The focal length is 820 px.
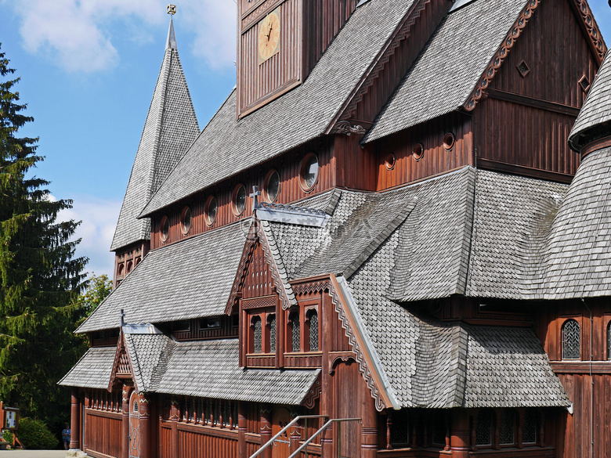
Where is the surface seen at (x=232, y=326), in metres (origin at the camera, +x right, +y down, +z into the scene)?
(-2.11, 2.82, 23.61)

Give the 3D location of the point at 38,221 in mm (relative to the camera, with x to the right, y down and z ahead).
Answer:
(-13934, -409, 42750)

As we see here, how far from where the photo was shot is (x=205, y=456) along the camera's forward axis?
76.7 ft

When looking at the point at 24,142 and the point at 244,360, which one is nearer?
the point at 244,360

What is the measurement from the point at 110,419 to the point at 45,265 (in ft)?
47.4

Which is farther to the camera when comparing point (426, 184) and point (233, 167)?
point (233, 167)

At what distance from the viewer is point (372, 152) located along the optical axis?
22.4m

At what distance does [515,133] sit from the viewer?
20.3m

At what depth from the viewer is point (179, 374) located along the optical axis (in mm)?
24406

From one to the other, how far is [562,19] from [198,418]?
15.1m

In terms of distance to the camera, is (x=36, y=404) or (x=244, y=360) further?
(x=36, y=404)

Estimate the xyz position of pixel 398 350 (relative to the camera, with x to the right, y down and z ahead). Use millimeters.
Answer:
(1864, 2439, 16438)

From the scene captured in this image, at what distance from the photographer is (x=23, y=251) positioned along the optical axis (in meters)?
41.1

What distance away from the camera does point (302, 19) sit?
89.4 ft

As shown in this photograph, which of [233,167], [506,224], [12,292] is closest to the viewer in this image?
[506,224]

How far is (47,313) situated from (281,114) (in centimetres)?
1972

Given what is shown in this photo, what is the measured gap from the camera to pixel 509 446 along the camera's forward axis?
16781mm

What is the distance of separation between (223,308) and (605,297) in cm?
1067

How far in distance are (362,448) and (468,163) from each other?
726cm

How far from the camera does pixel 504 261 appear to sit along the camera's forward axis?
17672 mm

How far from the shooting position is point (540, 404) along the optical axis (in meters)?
16.4

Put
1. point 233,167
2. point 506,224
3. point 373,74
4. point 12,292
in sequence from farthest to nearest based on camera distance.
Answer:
point 12,292
point 233,167
point 373,74
point 506,224

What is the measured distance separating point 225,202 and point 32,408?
60.7ft
